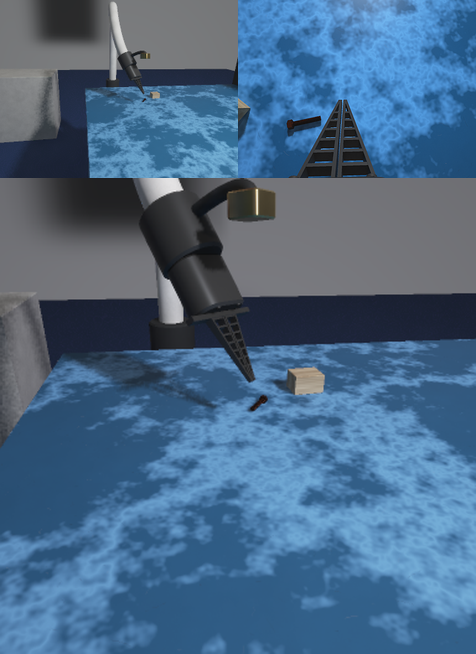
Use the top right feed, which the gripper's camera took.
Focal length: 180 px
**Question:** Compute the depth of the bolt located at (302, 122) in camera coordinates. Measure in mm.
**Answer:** I'd say 194mm.

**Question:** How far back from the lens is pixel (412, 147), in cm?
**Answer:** The camera is 20.7cm from pixel (412, 147).

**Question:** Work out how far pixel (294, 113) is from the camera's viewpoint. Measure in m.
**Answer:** Looks like 0.202m.

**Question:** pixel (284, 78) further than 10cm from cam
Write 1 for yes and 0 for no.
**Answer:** 1

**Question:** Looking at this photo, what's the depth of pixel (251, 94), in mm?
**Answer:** Somewhere near 201mm.

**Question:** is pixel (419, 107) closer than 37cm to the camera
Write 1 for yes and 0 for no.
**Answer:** 1

